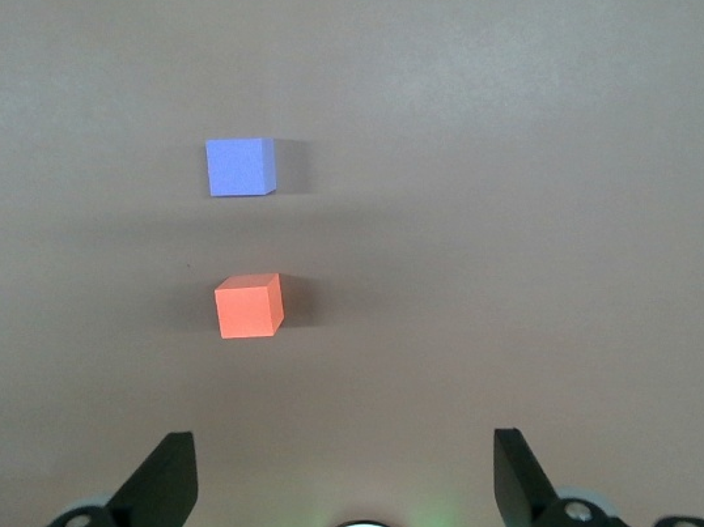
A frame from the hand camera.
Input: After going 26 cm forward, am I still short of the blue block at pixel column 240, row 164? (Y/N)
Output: Y
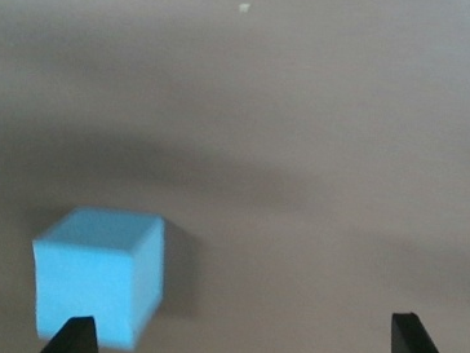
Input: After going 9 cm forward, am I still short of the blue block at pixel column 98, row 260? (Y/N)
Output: Y
